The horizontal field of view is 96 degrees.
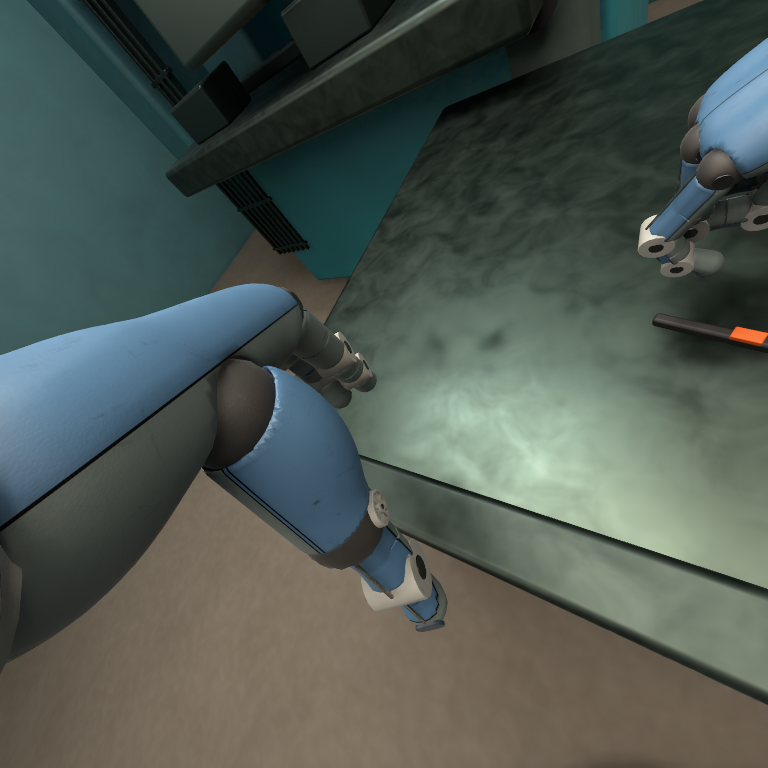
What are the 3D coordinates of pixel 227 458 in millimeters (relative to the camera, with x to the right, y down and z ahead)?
(-50, 24, 109)

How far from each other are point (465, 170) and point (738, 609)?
83.1 centimetres

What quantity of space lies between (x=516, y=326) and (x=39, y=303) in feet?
11.880

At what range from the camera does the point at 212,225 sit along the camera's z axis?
3.577 m

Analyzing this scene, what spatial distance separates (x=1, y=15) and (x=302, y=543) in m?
4.268

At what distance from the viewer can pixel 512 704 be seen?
91.7 centimetres

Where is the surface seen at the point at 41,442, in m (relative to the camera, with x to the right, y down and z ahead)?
(-0.062, 0.011, 0.062)

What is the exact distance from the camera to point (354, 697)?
1.105 m

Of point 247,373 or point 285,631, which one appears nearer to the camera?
point 247,373

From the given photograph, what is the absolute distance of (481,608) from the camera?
1059mm

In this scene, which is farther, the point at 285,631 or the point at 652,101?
the point at 285,631

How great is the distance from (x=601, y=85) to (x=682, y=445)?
756 millimetres

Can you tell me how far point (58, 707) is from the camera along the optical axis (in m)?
1.710

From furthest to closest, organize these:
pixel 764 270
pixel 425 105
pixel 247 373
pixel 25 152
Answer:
pixel 25 152 > pixel 425 105 > pixel 764 270 > pixel 247 373

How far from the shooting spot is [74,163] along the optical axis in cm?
270.7

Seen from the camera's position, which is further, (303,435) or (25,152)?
(25,152)

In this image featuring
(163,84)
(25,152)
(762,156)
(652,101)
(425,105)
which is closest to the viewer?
(762,156)

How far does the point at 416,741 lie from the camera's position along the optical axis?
0.975 meters

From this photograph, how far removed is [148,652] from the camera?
1.607m

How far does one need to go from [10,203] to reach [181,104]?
2225mm

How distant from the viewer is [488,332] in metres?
0.510

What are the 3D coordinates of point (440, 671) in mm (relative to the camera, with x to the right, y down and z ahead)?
(170, 866, 1029)

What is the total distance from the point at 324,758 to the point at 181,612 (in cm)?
97.0
